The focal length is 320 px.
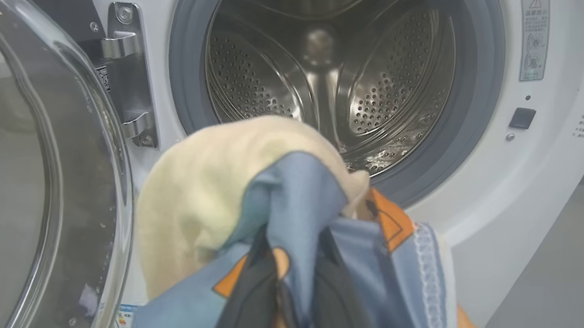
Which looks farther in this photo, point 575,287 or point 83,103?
point 575,287

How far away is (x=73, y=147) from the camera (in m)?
0.188

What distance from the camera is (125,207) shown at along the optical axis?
191mm

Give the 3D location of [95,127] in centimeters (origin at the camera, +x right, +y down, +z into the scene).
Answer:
(-10.5, -2.0, 17.2)

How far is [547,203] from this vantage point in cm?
35.8

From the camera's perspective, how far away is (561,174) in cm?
33.8

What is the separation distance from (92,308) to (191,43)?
8.81 inches

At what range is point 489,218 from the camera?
0.373 meters

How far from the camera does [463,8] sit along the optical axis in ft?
0.916

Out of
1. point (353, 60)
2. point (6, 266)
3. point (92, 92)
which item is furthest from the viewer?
point (353, 60)

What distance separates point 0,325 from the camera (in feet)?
0.744

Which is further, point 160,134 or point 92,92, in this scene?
point 160,134

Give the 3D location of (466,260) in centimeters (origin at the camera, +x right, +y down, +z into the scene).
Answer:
(22.5, 12.5, 40.5)

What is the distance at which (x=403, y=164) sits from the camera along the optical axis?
1.335 ft

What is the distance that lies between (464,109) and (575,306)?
0.672 metres

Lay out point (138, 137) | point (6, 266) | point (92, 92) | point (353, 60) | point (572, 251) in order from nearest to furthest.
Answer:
point (92, 92) → point (6, 266) → point (138, 137) → point (353, 60) → point (572, 251)

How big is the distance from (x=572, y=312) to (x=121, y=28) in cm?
95.2

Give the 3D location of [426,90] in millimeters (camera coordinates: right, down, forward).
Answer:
(276, -151, 647)

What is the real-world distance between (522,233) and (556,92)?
0.178 meters

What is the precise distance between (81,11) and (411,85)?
58.4 centimetres

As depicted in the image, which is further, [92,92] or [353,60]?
[353,60]

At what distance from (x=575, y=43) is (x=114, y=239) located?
41.0cm

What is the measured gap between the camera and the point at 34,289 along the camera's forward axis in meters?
0.233
